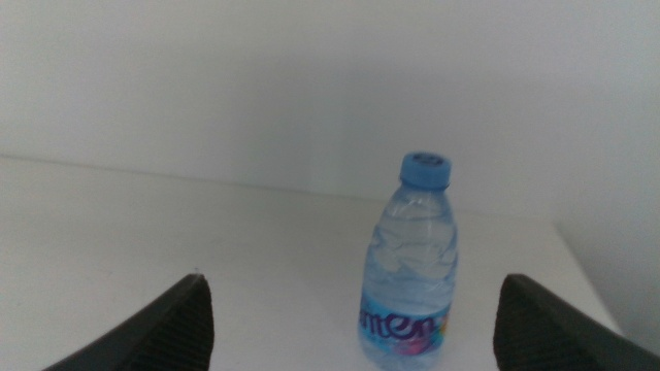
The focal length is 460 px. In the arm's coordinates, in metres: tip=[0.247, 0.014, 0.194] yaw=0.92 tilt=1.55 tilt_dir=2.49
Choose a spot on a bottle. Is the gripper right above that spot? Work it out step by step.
Bottle: at (413, 269)
Where the gripper would land: below the image
Error right in the image ≈ 0.056 m
Error up in the image ≈ 0.171 m
Image right, in the arm's axes = (cos(yaw), sin(yaw)) = (cos(0.92), sin(0.92)) = (0.606, 0.796)
Image up, in the arm's axes = (-sin(yaw), cos(yaw)) = (-0.796, 0.606)
Move = error right · image right + error up · image up = 0.056 · (0.606, 0.796) + 0.171 · (-0.796, 0.606) = (-0.102, 0.148) m
Target = tip + move = (0.247, 0.014) + (-0.102, 0.148) = (0.145, 0.162) m
Length of the move = √((-0.102)² + 0.148²) = 0.180 m
Lined up (within 0.02 m)? 0.180 ≥ 0.02, so no
